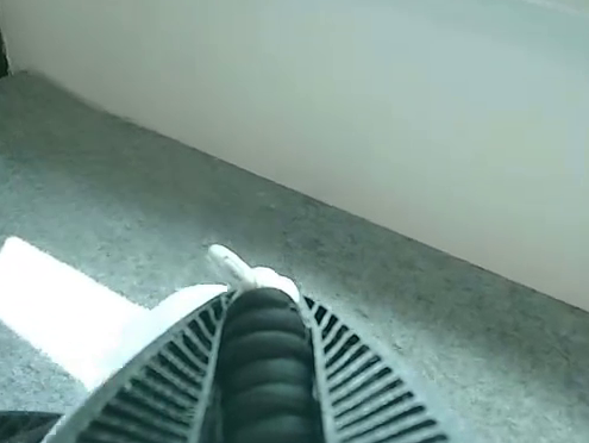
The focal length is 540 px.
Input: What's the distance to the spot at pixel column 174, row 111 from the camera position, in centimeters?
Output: 57.0 cm
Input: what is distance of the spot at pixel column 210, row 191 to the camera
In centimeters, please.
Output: 56.7 cm
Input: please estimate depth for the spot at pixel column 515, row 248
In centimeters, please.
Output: 46.0 cm
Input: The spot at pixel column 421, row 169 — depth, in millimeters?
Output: 464 mm
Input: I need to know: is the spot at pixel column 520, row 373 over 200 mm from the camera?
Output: yes
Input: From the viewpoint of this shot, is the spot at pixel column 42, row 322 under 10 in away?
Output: no
